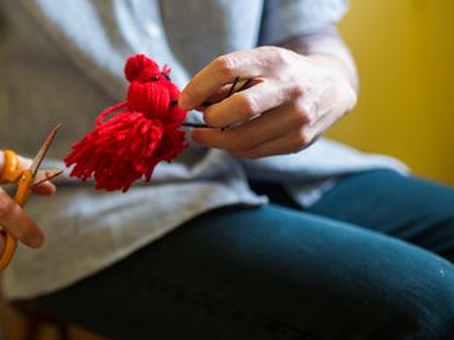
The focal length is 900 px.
**Question:** From the camera, how far is the scissors (centimetres)?
**Answer:** Maybe 66.1cm.

**Question:** So how far away from us is the red yarn in this picture (centimetres)?
**Answer:** Somewhere near 63.2cm.

**Question:** Depth reading at point [124, 201] (centimetres)?
**Answer:** Point [124, 201] sits about 79.9cm away.

**Question:** Compute the depth of point [14, 34] in camera coordinates. Report lengths in centimetres.
**Answer:** I'd say 86.9cm.

